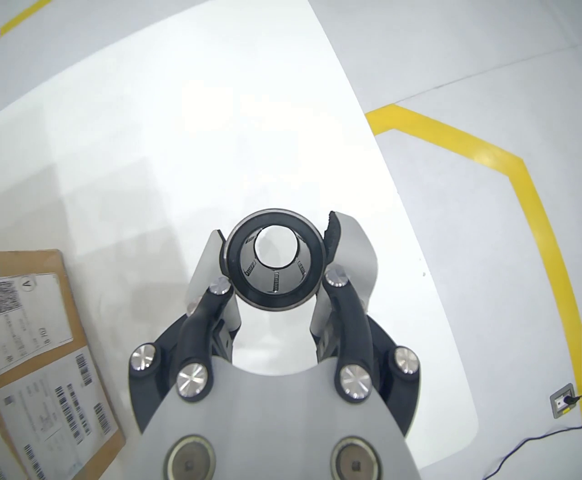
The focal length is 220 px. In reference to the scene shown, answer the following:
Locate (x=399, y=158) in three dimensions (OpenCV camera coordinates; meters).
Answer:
(0.442, -0.275, 0.795)

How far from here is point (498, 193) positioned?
76.2 centimetres

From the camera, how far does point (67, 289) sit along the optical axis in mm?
227

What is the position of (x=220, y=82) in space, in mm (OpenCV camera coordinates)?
(-69, -166, 235)

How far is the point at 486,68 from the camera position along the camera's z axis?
795 mm

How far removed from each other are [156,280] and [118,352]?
9.3 cm

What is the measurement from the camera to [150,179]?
0.235 metres

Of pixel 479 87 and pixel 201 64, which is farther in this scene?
pixel 479 87

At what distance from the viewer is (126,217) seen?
23.4 centimetres

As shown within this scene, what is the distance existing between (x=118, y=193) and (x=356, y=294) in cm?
26.9

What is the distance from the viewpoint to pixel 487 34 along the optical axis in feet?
2.670

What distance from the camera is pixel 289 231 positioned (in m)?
0.226

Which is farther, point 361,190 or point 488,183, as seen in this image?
point 488,183

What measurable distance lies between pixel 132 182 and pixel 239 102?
0.147 metres

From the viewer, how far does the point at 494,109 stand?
2.566 feet

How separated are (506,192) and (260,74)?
1.035 metres

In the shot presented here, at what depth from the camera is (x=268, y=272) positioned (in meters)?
0.115

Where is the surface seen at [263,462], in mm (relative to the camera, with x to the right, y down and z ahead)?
(-4, 51, 44)

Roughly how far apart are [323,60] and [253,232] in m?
0.235

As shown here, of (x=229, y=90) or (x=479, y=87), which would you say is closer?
(x=229, y=90)

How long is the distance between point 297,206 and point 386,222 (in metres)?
0.094
